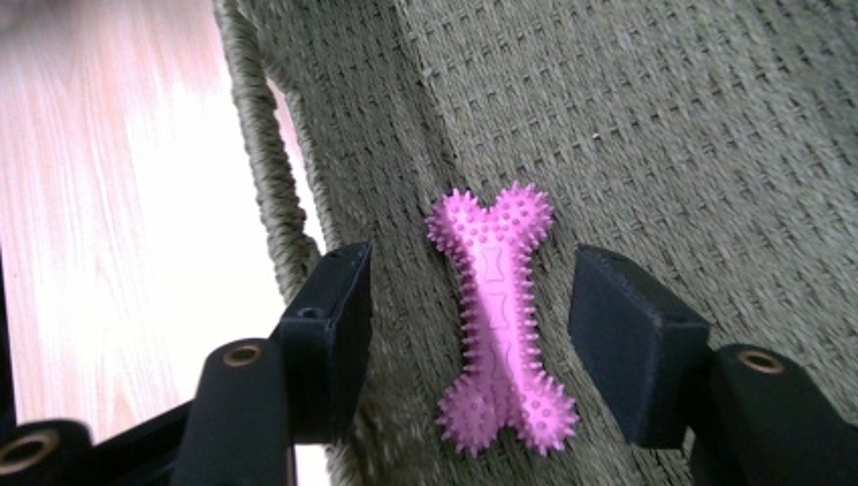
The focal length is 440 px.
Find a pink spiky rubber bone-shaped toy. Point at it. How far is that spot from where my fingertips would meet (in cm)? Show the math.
Where the fingertips would meet: pixel (463, 268), depth: about 11.2 cm
Pink spiky rubber bone-shaped toy: pixel (504, 391), depth: about 18.2 cm
Forward = object depth - fingertip depth = 18.2 - 11.2 = 7.0 cm
Right of the fingertips: about 2.3 cm
Down from the fingertips: about 5.5 cm
Distance = sqrt(forward^2 + right^2 + down^2) = sqrt(7.0^2 + 2.3^2 + 5.5^2) = 9.2 cm
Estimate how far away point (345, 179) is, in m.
0.229
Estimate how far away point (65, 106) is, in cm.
30.9
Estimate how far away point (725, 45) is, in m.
0.225
